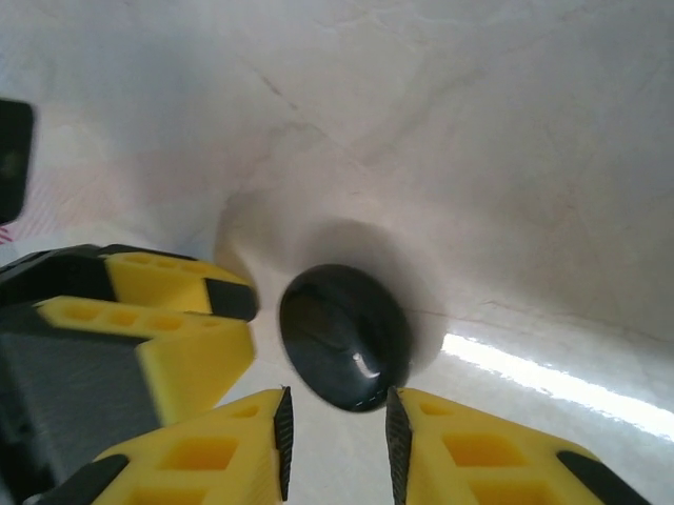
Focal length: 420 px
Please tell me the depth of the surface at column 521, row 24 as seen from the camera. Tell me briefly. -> 8.3 cm or so.
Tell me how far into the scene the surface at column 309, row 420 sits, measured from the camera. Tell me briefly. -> Roughly 18.9 cm.
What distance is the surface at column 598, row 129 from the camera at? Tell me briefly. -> Close to 8.1 cm.
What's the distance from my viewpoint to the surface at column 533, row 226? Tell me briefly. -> The surface at column 533, row 226 sits about 9.5 cm away.
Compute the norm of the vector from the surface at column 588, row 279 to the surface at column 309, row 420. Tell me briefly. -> Around 13.8 cm, point to point.
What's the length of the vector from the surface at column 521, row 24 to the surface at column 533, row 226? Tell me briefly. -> approx 4.3 cm
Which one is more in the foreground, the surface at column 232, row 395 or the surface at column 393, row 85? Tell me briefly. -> That would be the surface at column 393, row 85.
